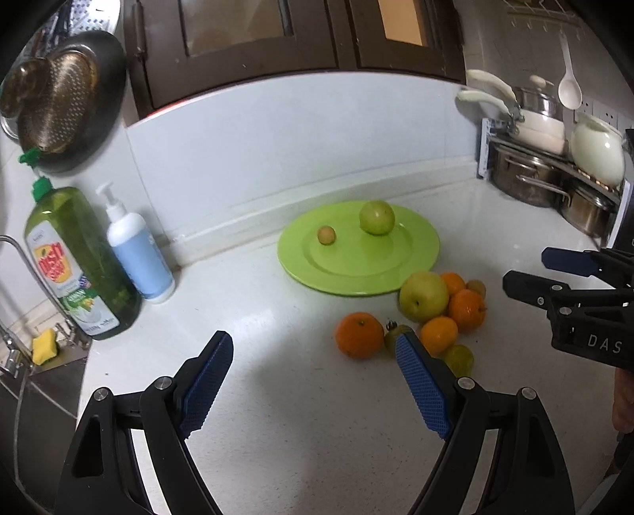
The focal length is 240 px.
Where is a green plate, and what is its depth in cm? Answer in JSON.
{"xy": [361, 263], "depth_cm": 29.7}
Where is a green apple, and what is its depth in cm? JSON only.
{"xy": [423, 297], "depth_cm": 19.9}
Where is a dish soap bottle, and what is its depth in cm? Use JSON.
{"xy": [130, 240], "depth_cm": 23.6}
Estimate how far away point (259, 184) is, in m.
0.357
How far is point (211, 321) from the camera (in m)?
0.263
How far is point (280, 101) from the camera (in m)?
0.292
